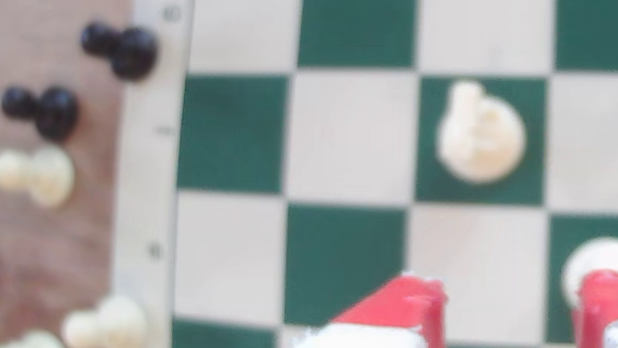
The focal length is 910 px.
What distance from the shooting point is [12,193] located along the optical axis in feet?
0.98

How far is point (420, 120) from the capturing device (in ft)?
0.83

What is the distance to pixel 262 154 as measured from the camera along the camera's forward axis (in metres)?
0.27

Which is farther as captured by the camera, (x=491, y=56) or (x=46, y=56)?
(x=46, y=56)

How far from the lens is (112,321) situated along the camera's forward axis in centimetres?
26.5

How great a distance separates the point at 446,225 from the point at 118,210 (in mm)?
106

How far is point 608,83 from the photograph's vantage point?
9.32 inches

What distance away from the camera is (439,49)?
0.25 meters

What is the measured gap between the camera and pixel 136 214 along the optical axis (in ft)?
0.92

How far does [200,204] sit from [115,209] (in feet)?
0.10

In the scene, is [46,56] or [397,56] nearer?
[397,56]

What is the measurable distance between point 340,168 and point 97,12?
104mm

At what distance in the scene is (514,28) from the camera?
0.810ft

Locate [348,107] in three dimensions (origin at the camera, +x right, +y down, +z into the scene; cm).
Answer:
(1.1, -1.9, 26.0)

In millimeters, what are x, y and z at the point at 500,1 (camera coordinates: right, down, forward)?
(54, -49, 249)

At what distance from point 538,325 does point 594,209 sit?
0.04 m

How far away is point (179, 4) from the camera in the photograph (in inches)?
11.09

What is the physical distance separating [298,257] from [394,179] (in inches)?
1.44

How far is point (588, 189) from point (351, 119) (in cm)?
7.0

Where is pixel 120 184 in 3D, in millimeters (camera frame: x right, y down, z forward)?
(-62, 4, 283)
